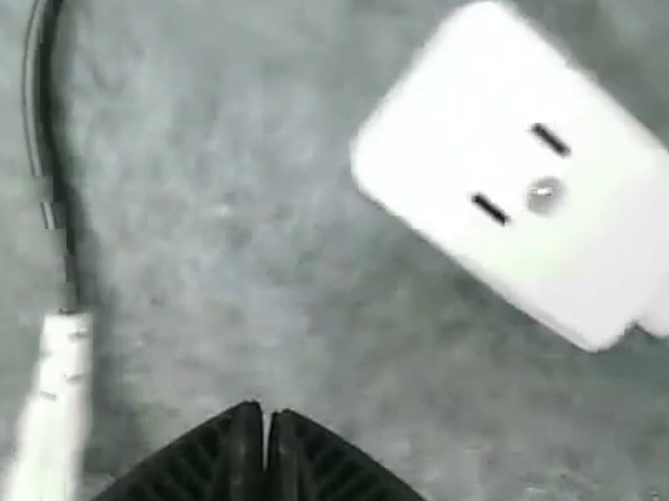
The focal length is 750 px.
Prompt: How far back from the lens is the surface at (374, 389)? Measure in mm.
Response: 140 millimeters

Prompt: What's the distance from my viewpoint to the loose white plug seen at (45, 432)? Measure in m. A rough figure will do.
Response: 0.13 meters

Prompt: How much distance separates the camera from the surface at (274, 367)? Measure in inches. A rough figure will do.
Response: 5 inches

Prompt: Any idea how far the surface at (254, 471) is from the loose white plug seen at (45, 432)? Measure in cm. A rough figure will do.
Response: 4 centimeters

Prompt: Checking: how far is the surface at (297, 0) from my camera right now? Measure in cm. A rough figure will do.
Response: 12 centimeters

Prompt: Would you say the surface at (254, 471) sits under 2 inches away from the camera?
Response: no

